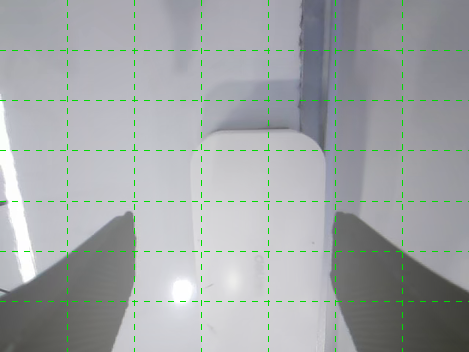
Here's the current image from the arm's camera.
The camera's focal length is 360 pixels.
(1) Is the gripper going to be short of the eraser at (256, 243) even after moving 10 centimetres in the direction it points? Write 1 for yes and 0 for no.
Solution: 0
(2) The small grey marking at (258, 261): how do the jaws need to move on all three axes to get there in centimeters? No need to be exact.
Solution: right 1 centimetre; down 4 centimetres; forward 4 centimetres
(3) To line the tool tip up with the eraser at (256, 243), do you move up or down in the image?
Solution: down
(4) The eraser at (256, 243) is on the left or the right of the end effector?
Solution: right
